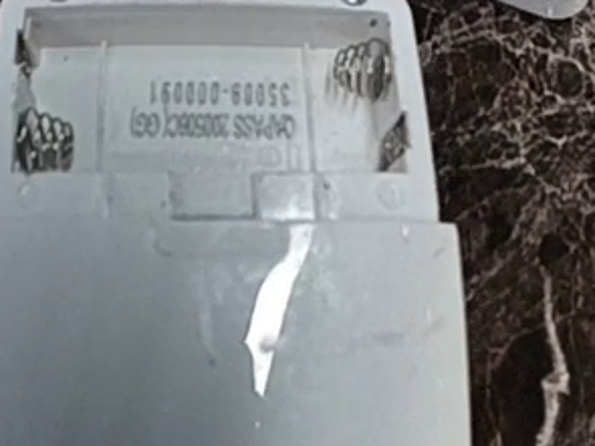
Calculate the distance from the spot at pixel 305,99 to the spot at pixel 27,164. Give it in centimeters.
About 3.5 centimeters apart.
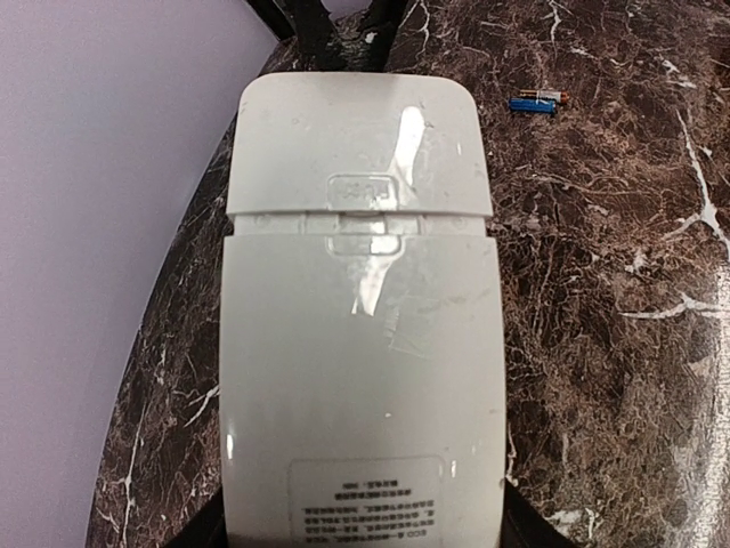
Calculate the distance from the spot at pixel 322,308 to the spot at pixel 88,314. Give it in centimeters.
About 50.7 centimeters apart.
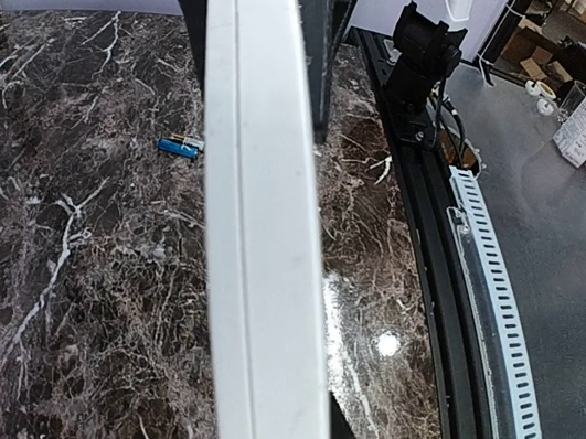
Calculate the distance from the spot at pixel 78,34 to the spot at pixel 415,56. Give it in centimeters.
About 47.9 centimeters apart.
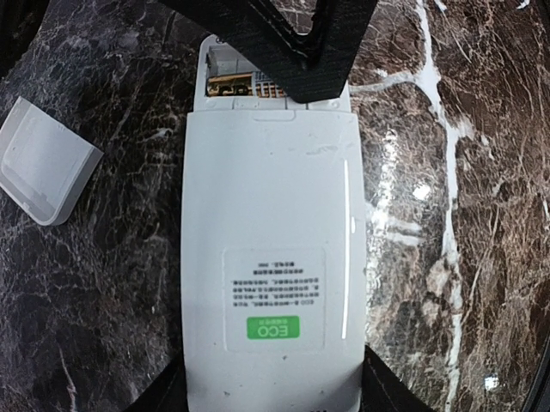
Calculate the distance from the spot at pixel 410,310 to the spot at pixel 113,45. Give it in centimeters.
About 16.6 centimeters apart.
